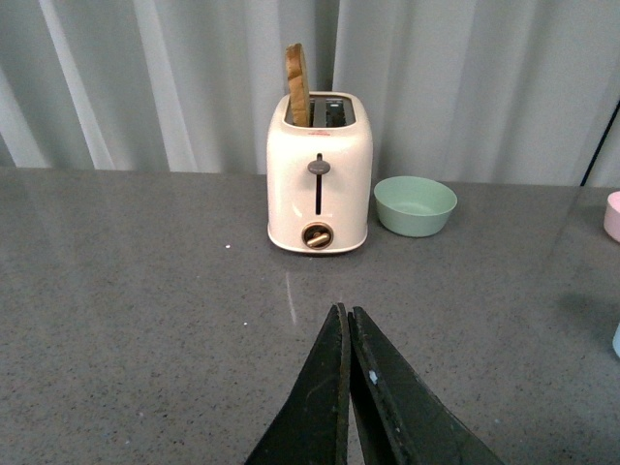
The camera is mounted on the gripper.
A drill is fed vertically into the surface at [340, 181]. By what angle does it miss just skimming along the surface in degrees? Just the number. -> 1
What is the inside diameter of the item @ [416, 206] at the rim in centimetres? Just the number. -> 11.9
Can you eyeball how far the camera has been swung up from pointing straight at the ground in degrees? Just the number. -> 58
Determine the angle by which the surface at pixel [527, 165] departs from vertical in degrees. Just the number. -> 3
